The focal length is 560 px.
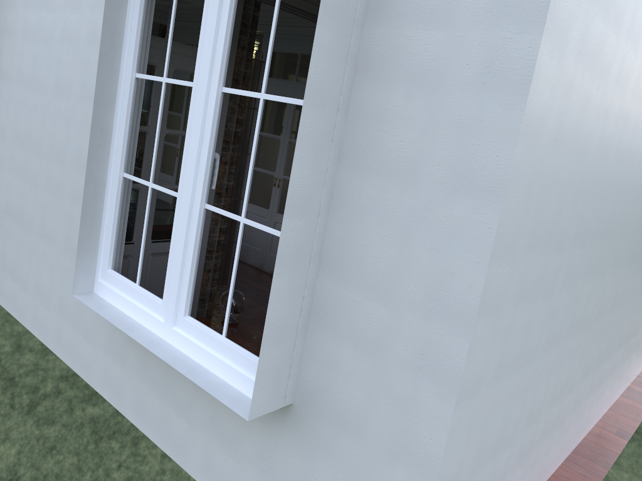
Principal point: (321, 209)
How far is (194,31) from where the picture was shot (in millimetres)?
7465

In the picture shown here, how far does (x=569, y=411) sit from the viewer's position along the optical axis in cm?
340

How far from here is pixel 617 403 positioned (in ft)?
15.4

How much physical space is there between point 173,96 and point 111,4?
4.30 ft

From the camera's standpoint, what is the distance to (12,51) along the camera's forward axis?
427cm

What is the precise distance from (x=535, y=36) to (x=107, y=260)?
2505 mm

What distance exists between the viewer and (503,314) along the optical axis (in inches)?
81.0

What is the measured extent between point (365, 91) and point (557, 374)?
1.89 metres

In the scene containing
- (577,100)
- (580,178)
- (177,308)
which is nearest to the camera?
(577,100)

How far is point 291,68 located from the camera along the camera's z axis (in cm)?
634

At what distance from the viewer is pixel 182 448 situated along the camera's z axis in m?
2.92

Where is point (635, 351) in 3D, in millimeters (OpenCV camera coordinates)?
(2787, 1256, 4921)

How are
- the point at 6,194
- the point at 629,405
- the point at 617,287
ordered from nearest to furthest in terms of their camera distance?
the point at 617,287 → the point at 6,194 → the point at 629,405

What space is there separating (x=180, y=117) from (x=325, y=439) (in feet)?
9.26

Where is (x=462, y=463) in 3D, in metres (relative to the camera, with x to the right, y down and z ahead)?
(0.54, 0.97, 2.12)

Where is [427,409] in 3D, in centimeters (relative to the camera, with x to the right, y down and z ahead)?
(38, 71, 198)

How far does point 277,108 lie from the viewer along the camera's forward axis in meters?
6.48

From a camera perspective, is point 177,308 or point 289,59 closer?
point 177,308

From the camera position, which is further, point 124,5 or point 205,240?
point 205,240

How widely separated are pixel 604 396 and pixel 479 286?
3.14 m

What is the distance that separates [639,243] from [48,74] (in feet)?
14.0

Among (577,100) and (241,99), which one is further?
(241,99)

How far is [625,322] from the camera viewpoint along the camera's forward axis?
4.15 m
